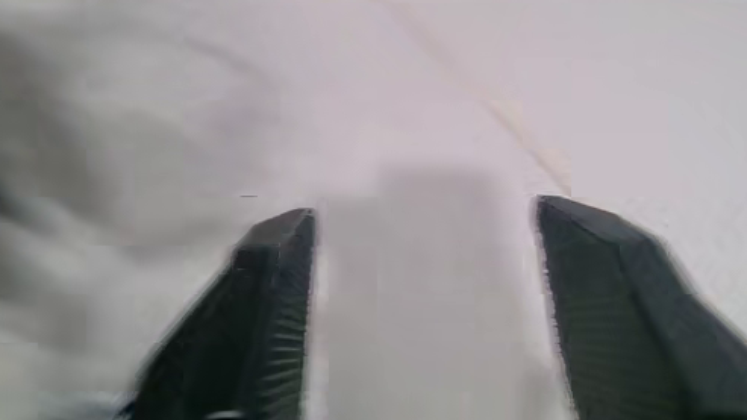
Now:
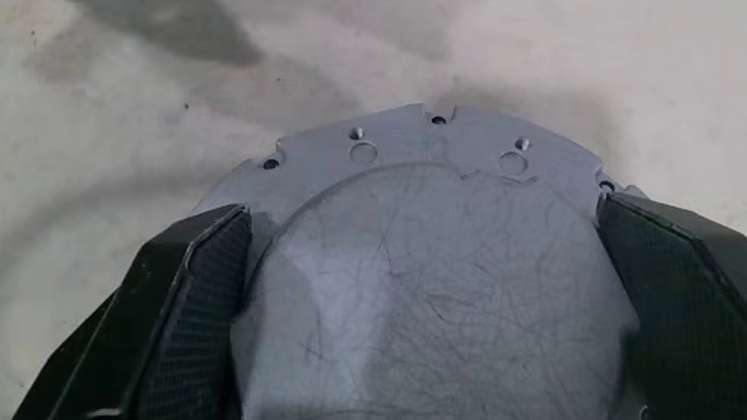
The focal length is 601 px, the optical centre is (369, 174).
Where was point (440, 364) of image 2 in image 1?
out of view
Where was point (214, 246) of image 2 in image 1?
on the gripper
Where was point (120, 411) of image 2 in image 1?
on the gripper
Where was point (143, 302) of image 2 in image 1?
on the gripper
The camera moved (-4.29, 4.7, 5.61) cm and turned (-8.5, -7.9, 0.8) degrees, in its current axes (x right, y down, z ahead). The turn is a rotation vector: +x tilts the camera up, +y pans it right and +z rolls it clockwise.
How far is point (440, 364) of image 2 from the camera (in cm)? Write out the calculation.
Same point in image 1: out of view, so can't triangulate
Estimated depth ≈ 8.5 cm
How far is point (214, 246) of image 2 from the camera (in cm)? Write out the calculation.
Same point in image 1: it moves with the camera, so can't triangulate
Estimated depth ≈ 8.4 cm
